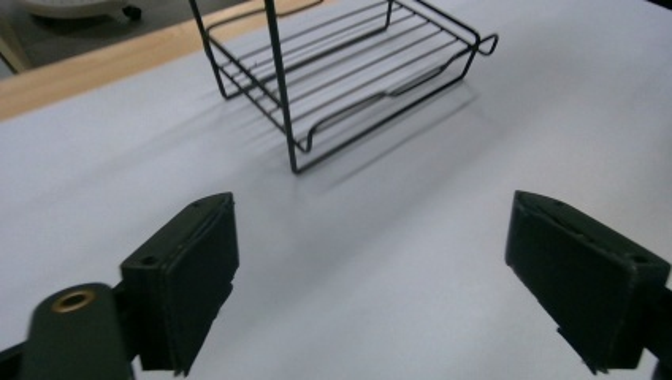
Quick one: point [552, 178] nearer the lens than point [555, 342]?
No.
Please tell me the depth of point [420, 70] as seen from the camera. Reply in plain English.
I'd say 33.5 cm.
how far away is point [534, 265] from the camera in this shot
Reply in plain English.
8.3 cm.
